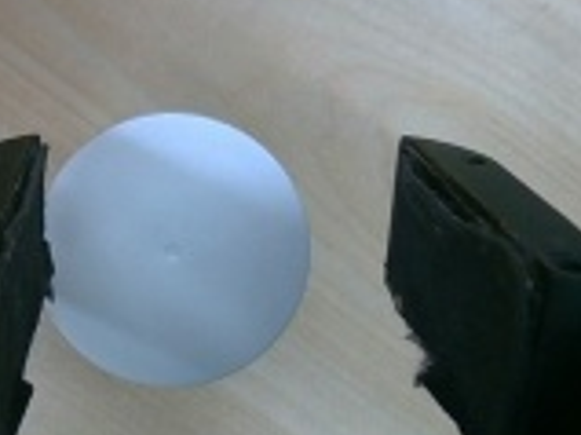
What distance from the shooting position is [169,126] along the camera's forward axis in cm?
11.2

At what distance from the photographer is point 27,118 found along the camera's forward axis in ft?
0.526

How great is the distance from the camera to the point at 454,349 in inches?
3.53

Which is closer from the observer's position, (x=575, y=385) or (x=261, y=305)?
(x=575, y=385)

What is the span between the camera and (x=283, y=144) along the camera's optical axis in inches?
6.73

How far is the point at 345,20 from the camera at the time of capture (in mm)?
170

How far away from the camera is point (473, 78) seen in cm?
17.7

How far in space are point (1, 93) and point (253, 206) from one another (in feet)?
0.243

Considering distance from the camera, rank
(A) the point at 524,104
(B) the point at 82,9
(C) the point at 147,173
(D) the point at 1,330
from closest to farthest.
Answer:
(D) the point at 1,330
(C) the point at 147,173
(B) the point at 82,9
(A) the point at 524,104

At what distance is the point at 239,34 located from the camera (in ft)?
0.546

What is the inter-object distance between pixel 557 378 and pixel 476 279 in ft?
0.040

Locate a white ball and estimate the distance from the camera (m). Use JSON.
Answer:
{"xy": [180, 250], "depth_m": 0.114}

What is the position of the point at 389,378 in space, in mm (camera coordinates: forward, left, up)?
(181, -20, -34)

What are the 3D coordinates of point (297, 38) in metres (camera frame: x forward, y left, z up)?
(0.169, -0.001, 0.038)

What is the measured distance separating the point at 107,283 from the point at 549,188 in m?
0.108

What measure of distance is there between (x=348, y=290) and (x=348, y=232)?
0.041 ft

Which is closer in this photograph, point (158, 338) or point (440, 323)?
point (440, 323)

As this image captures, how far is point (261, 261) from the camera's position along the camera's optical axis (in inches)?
4.58
